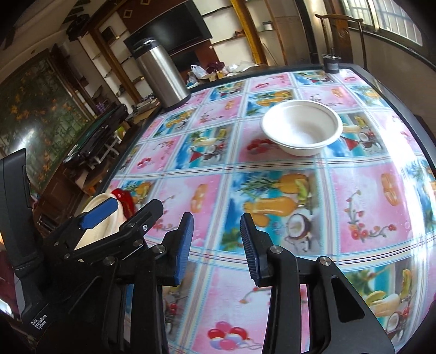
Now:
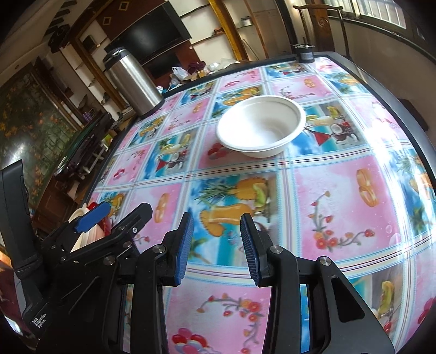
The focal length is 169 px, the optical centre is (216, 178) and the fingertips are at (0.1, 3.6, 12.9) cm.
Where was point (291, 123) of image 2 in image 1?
[327, 127]
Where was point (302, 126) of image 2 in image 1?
[340, 131]
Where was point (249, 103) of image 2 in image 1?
[288, 105]
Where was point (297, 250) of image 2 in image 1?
[336, 239]
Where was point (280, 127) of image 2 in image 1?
[316, 130]
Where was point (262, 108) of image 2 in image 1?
[300, 111]
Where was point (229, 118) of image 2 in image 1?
[272, 116]
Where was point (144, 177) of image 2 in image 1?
[175, 167]
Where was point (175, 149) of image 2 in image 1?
[210, 141]
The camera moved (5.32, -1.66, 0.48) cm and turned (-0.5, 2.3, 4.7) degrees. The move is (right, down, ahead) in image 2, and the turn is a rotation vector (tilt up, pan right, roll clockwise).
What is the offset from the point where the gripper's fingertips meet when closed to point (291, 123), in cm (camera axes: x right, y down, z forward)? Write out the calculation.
Match in image 1: (327, 127)
Lens distortion: too large to triangulate
Depth ≈ 22.3 cm
Right of the camera ≈ 11.2 cm
Down from the camera ≈ -8.2 cm
From the fingertips = (right, down, depth) - fingertips = (11.2, -8.2, 22.3) - (0.1, 3.6, 12.9) = (11.1, -11.8, 9.4) cm
Is that point where the fingertips would close? no
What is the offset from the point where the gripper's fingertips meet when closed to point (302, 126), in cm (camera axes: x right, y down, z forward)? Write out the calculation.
Match in image 1: (340, 131)
Lens distortion: too large to triangulate
Depth ≈ 18.0 cm
Right of the camera ≈ 10.5 cm
Down from the camera ≈ -6.4 cm
From the fingertips = (right, down, depth) - fingertips = (10.5, -6.4, 18.0) - (0.1, 3.6, 12.9) = (10.4, -10.0, 5.1) cm
Is that point where the fingertips would close? no
